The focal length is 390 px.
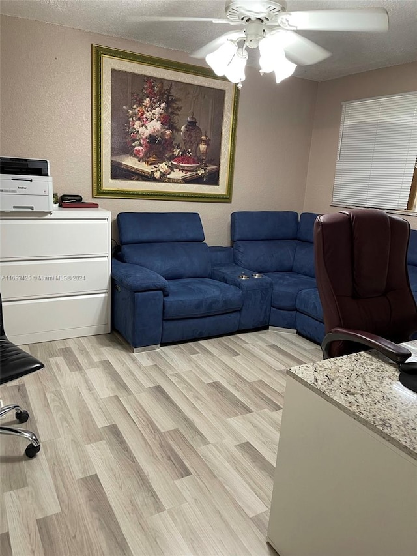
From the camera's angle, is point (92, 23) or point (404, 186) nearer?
point (92, 23)

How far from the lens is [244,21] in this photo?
6.70 feet

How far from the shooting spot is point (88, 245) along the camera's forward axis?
9.90 feet

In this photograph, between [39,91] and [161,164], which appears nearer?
[39,91]

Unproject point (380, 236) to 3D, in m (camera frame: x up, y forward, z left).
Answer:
(0.19, 1.80, -0.80)

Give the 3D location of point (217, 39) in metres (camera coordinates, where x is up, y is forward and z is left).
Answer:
(1.42, 2.31, -0.05)

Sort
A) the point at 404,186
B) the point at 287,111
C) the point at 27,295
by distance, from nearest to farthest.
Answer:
1. the point at 27,295
2. the point at 404,186
3. the point at 287,111

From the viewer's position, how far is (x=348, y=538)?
1098 mm

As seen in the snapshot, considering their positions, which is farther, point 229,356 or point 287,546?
point 229,356

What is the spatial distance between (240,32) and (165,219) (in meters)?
1.77

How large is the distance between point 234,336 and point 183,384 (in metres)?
0.97

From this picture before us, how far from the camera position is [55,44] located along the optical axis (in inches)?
119

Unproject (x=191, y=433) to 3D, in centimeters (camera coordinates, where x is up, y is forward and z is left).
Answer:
(-82, 205, 9)

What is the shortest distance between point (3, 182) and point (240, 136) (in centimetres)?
239

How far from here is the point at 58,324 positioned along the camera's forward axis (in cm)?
303

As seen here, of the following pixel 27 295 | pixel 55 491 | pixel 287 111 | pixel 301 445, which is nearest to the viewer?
pixel 301 445

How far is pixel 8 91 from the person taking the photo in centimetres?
295

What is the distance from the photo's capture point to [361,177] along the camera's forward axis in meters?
3.95

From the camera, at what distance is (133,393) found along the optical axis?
94.0 inches

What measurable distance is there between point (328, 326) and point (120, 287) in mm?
1764

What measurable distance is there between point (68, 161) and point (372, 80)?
2.96 metres

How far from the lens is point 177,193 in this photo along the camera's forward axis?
3.82 m

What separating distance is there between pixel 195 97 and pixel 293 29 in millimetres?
1721
